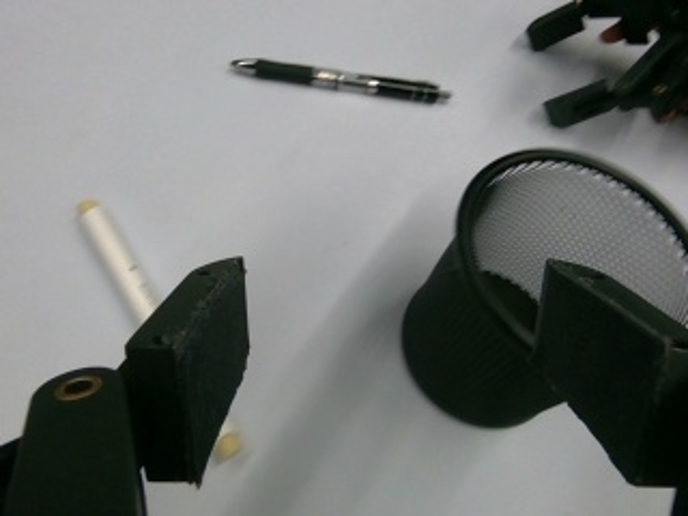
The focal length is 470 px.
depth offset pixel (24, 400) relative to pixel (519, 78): -14.7 cm
